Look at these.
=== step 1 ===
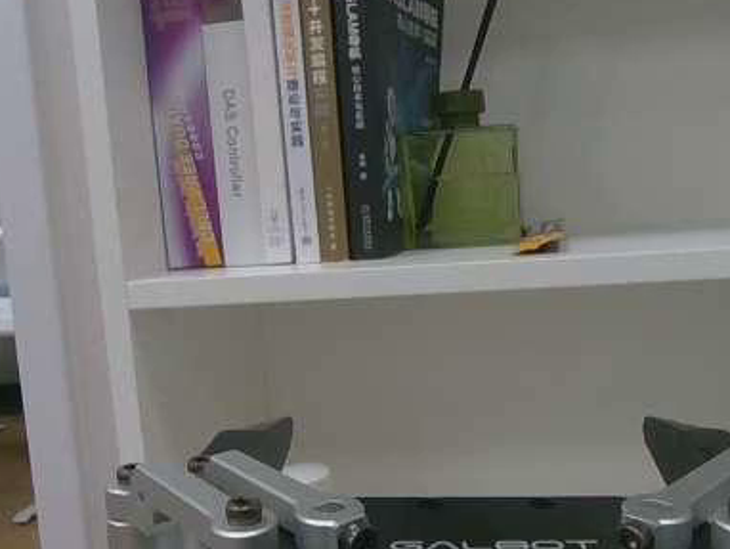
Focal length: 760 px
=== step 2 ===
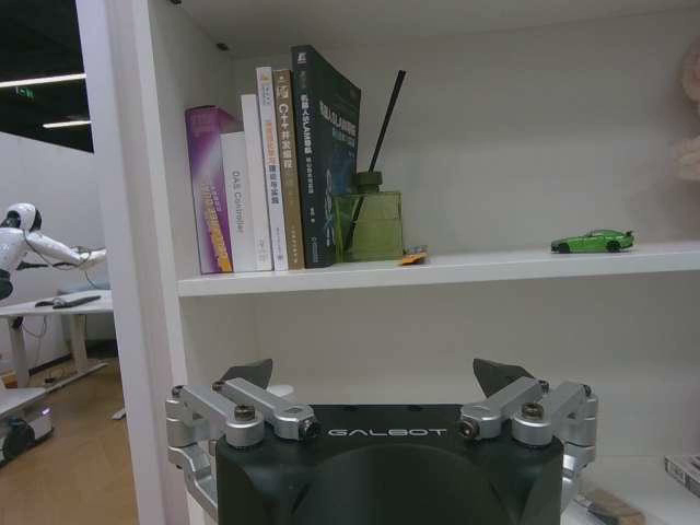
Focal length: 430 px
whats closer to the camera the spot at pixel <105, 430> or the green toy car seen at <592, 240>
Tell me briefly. the green toy car seen at <592, 240>
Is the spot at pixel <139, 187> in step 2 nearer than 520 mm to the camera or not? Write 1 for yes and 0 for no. 0
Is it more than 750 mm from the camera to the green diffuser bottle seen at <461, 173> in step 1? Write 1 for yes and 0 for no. 0
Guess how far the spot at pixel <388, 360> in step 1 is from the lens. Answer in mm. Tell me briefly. Roughly 717 mm.
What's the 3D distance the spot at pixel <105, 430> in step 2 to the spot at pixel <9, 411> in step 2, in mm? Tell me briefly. Just about 483 mm.
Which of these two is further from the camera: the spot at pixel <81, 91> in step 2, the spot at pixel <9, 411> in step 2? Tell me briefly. I think the spot at pixel <81, 91> in step 2.
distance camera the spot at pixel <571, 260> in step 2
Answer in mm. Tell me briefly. 431 mm or so.
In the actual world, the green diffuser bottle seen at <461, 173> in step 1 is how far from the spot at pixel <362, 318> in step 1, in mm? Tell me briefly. roughly 211 mm
